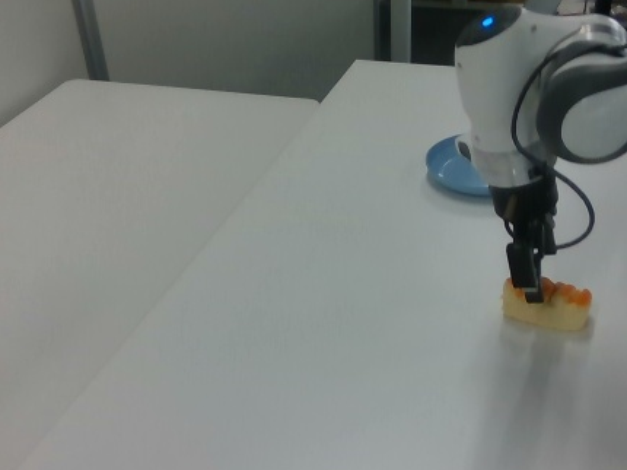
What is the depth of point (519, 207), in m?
1.01
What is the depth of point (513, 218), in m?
1.03
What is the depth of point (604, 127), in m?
0.83
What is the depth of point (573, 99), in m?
0.83
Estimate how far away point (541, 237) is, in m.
1.05
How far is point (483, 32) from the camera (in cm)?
89.8
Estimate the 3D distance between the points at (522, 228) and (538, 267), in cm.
5.5
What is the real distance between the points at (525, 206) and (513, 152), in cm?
7.8
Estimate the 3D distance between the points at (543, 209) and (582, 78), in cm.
21.6
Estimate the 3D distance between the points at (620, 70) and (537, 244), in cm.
28.0
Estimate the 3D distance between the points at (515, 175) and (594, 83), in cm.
17.3
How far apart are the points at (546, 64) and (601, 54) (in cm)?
6.4
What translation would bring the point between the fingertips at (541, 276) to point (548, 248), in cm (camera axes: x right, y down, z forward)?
1.5, -3.6, 2.2
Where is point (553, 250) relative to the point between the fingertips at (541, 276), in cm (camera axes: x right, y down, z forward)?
2.1, -3.4, 2.1
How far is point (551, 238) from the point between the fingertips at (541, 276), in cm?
5.1
